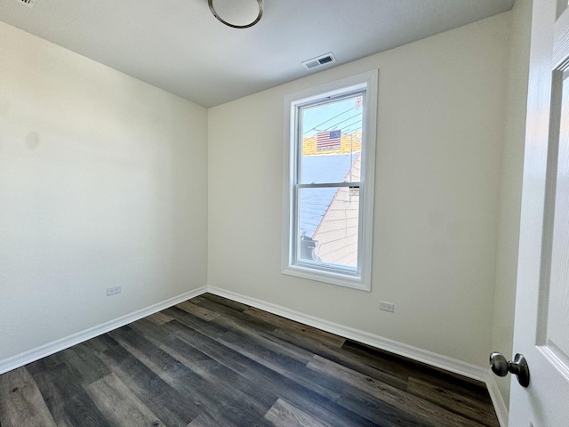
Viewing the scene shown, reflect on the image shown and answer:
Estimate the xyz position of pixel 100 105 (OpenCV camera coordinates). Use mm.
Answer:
(-1859, -1089, 2281)

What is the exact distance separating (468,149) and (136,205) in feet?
10.7

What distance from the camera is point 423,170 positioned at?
1906 millimetres

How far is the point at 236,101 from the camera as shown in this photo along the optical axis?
9.96ft

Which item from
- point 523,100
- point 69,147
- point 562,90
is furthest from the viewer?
point 69,147

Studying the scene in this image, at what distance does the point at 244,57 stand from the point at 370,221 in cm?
196

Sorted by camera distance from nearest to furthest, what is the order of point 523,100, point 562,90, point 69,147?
point 562,90 < point 523,100 < point 69,147

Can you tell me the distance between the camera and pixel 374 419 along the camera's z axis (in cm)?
142

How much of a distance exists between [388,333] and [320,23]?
266 cm

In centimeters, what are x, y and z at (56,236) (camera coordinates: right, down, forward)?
(-205, 20, 204)

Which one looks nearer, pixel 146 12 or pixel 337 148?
pixel 146 12

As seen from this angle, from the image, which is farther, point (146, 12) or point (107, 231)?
point (107, 231)

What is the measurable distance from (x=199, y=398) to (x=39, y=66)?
2942 mm

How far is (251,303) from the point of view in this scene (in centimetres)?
297

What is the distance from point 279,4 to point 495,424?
9.97 ft

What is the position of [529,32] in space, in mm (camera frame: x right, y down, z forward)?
(1358, -1003, 1255)

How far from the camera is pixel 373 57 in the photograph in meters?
2.09

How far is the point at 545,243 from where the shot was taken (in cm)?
53

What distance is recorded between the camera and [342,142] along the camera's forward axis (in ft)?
7.97

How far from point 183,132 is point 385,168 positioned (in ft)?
8.41

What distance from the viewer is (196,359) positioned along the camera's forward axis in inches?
76.8

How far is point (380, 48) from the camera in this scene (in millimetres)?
1994

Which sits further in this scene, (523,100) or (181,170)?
(181,170)
